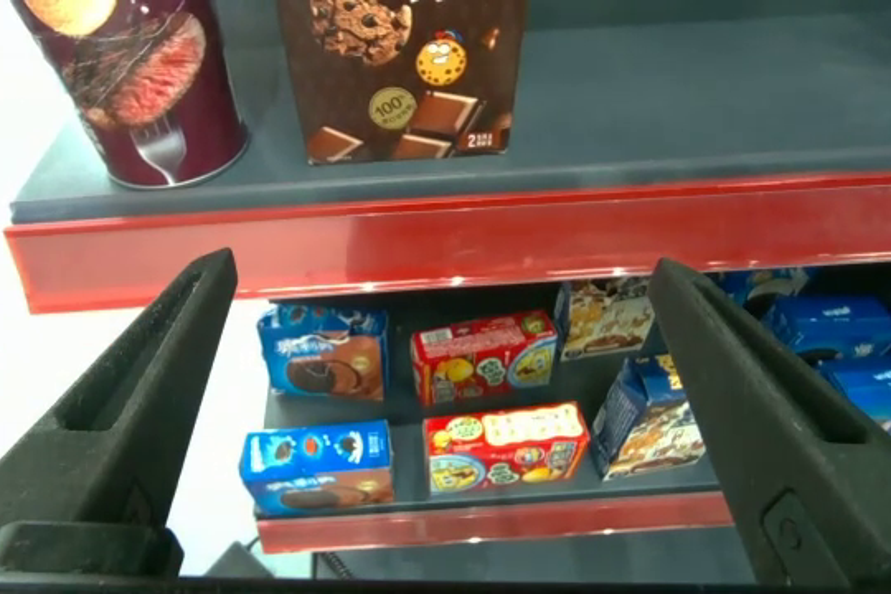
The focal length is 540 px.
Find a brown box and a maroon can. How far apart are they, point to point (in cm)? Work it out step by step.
Brown box: at (400, 75), depth: about 20.1 cm
Maroon can: at (142, 83), depth: about 19.8 cm
Offset in the image plane: about 9.5 cm
Depth offset = 20.1 - 19.8 = 0.3 cm
Distance = sqrt(offset in the image plane^2 + depth offset^2) = sqrt(9.5^2 + 0.3^2) = 9.5 cm
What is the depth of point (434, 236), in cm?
22.4
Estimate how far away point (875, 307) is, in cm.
49.2
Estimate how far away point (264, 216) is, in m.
0.219
